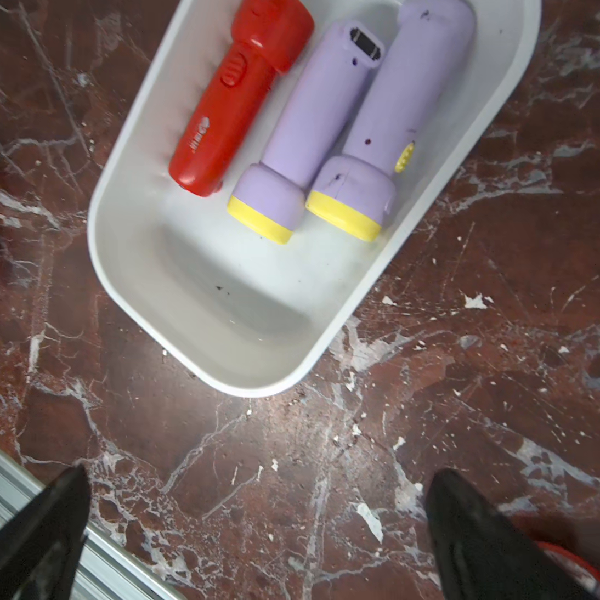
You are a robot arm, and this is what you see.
How much space is there between your fingertips and the red flashlight at pixel (272, 25)? [millimetres] A rough figure will do. Use a full sentence.
The gap between the jaw tips and the red flashlight at pixel (272, 25) is about 211 millimeters.

Next target the lavender flashlight at pixel (269, 196): what gripper-frame move gets the fingertips there? [millimetres] A rough figure will do. Use a full sentence.
From the current fingertip position, the lavender flashlight at pixel (269, 196) is reached by moving 7 millimeters right, 28 millimeters up and 150 millimeters forward.

What's the lateral misalignment of the shallow white tub at pixel (247, 304) relative to the jaws? [millimetres] A rough figure will do. Use a full sentence.
Lining my fingers up with the shallow white tub at pixel (247, 304) takes a sideways move of 7 millimeters left.

Distance from the jaw tips to the shallow white tub at pixel (247, 304) along the approach axis? [millimetres] A rough figure will do. Use a full sentence.
Projected onto the approach axis, the distance from the fingertips to the shallow white tub at pixel (247, 304) comes to 172 millimeters.

